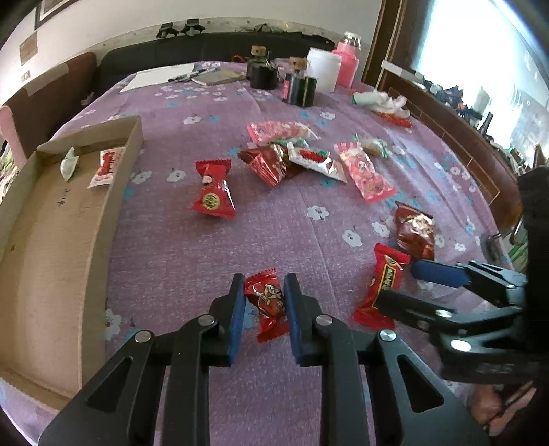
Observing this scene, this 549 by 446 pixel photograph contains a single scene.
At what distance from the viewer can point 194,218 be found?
0.546 ft

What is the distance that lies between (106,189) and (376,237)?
0.268 metres

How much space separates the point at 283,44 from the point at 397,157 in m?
1.387

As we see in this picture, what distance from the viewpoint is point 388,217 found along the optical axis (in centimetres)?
19.6

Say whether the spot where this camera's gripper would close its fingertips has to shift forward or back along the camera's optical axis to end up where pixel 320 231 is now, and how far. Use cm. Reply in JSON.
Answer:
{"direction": "forward", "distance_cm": 4.3}

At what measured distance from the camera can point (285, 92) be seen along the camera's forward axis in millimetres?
321

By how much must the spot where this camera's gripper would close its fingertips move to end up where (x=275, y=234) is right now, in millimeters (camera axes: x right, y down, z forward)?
(9, -27, 36)

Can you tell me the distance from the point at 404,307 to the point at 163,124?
13.27 inches

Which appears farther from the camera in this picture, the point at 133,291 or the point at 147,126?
the point at 147,126

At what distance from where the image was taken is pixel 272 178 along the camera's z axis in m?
0.185

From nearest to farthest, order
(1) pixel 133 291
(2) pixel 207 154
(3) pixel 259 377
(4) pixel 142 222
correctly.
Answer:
(3) pixel 259 377 → (1) pixel 133 291 → (4) pixel 142 222 → (2) pixel 207 154

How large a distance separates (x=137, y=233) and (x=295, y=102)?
32.3 centimetres

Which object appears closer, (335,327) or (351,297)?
(335,327)

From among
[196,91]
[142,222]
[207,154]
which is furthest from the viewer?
[196,91]

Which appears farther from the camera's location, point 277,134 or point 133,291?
point 277,134

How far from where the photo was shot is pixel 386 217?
196 mm

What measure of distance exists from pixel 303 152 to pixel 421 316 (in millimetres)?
190

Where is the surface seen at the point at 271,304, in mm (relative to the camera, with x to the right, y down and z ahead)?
(4, 45, 114)

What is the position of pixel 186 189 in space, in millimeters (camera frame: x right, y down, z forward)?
(-72, -33, 184)

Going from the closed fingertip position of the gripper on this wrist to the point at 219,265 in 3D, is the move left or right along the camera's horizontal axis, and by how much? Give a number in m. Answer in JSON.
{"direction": "left", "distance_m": 0.032}

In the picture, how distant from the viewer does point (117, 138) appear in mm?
209

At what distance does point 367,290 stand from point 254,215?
0.110 meters

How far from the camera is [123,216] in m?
0.157

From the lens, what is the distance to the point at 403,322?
9.6cm

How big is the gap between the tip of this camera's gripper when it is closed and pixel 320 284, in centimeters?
4.4

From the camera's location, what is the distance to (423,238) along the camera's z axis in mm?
158

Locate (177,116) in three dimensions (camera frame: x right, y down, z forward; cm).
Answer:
(-13.1, -16.4, 27.1)
